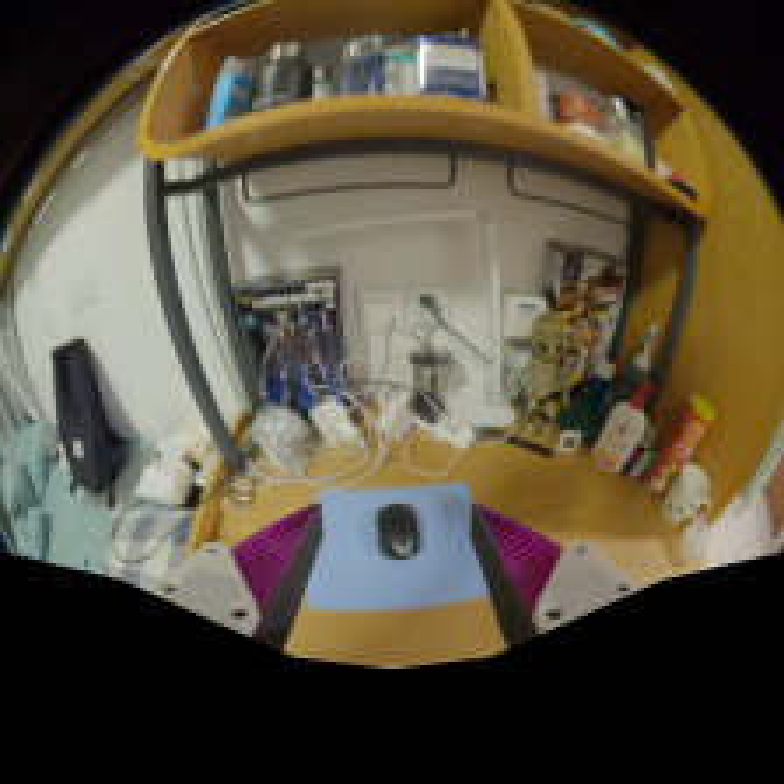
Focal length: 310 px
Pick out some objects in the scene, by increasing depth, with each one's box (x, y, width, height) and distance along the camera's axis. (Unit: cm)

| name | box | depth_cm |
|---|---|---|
| blue mouse pad | [308, 483, 182, 126] | 38.5 |
| black computer mouse | [378, 504, 42, 56] | 40.0 |
| white power adapter | [378, 388, 38, 53] | 55.2 |
| gold robot figurine | [514, 315, 70, 112] | 55.4 |
| white power adapter | [308, 399, 56, 53] | 56.7 |
| metal cup | [410, 346, 42, 64] | 57.7 |

